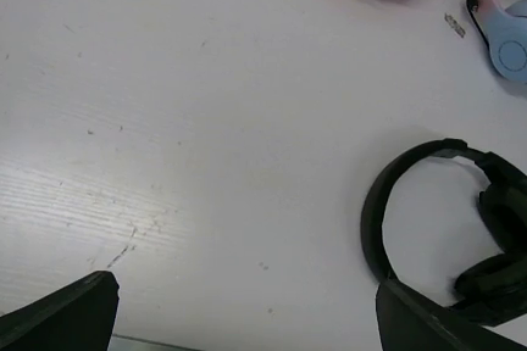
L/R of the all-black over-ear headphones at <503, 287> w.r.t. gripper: Right.
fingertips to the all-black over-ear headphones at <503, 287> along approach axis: 15.4 centimeters.
